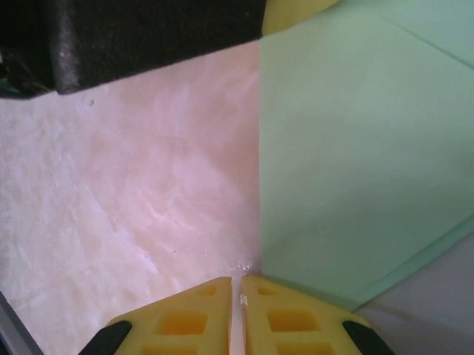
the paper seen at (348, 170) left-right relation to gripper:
Right.
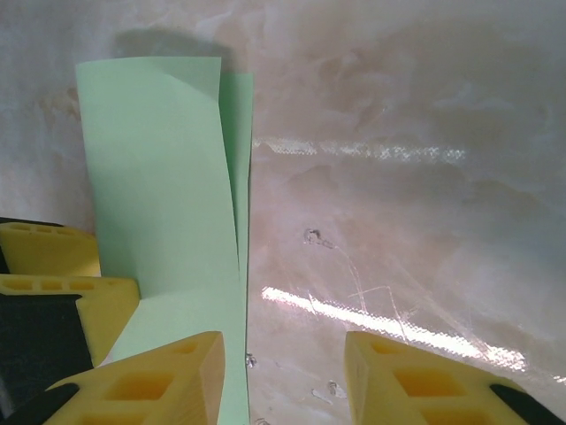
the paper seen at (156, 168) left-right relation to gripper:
Left.
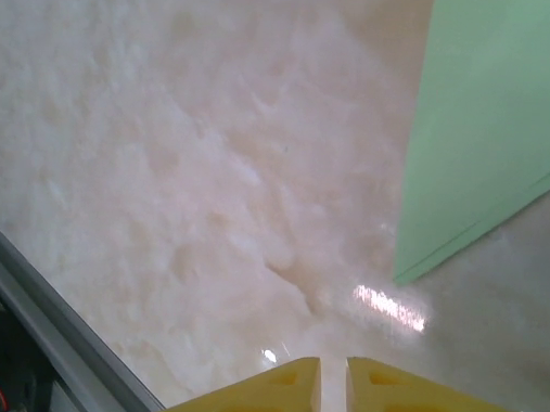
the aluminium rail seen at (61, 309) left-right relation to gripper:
Left.
